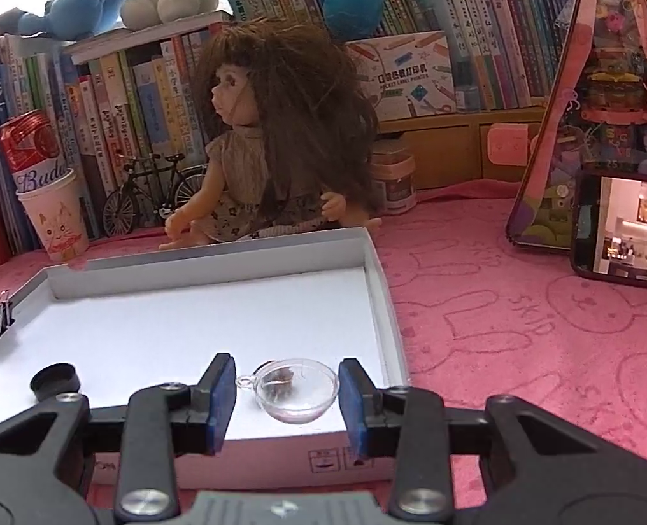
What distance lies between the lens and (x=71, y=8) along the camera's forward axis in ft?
1.622

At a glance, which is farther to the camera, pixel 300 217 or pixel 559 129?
pixel 300 217

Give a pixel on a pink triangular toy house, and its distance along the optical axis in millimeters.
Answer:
[610,102], 304 millimeters

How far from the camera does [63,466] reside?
6.3cm

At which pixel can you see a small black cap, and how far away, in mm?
(57, 378), 265 mm

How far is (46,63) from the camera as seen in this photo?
0.496 meters

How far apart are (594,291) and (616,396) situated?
115mm

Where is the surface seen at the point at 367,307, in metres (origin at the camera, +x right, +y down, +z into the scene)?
(0.030, 0.031, 0.329)

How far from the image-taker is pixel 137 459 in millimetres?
66

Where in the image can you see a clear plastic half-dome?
(297,389)

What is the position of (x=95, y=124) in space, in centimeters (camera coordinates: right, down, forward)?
(-28.6, -17.6, 53.6)

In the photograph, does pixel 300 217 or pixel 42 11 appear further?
pixel 42 11

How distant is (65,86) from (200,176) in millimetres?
219

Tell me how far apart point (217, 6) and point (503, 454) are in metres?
0.601

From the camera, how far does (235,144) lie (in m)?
0.462

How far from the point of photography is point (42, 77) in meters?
0.500

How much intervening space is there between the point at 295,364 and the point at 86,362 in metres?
0.150

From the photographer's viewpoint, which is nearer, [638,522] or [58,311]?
[638,522]

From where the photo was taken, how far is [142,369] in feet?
0.942

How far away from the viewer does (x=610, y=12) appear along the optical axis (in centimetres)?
26.5
